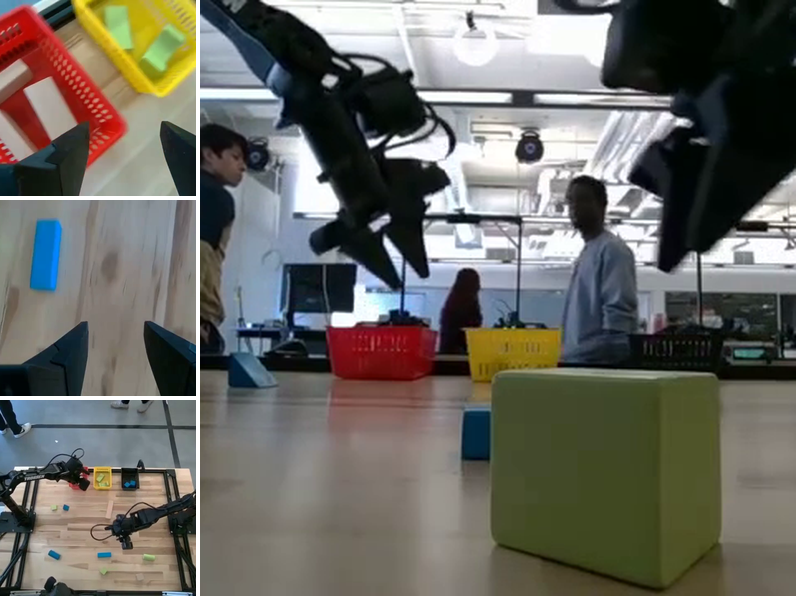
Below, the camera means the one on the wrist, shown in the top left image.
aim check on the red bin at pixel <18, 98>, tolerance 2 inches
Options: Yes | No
No
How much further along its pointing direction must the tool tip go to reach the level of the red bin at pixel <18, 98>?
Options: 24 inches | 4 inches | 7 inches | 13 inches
4 inches
